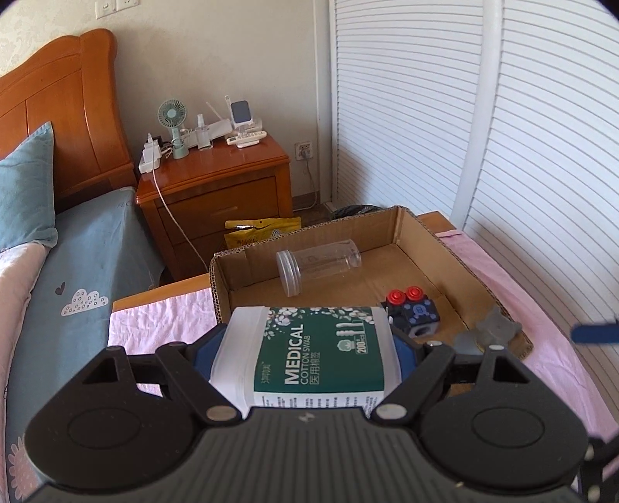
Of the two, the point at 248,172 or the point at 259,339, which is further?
the point at 248,172

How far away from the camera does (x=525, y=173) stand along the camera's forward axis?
0.425 meters

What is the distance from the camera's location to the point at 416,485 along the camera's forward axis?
0.123 feet

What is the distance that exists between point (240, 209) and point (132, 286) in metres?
0.415

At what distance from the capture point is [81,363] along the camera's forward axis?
0.360 metres

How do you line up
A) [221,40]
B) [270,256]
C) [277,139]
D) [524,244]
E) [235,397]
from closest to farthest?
[235,397]
[270,256]
[524,244]
[221,40]
[277,139]

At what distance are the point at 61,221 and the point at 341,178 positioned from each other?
1178 mm

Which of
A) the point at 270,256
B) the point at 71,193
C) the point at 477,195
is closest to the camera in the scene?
the point at 270,256

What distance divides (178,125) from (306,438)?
1.009m

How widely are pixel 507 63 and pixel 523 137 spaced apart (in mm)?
151

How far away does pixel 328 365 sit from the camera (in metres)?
0.113

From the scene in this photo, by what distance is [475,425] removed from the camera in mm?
50

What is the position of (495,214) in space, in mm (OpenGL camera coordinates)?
(416, 102, -534)

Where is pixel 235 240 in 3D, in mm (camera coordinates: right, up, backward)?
(-226, 61, -896)

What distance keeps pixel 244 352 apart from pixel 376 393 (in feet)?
0.187

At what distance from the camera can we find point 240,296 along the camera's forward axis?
13.46 inches

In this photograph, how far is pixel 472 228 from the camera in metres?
0.614

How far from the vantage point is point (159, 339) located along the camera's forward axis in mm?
309

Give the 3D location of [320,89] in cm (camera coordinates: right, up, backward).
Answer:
(5.8, 72.5, -107.9)

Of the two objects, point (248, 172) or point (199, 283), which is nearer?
point (199, 283)

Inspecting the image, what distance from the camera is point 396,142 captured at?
0.841 m

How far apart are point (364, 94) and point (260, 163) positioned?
0.466 meters
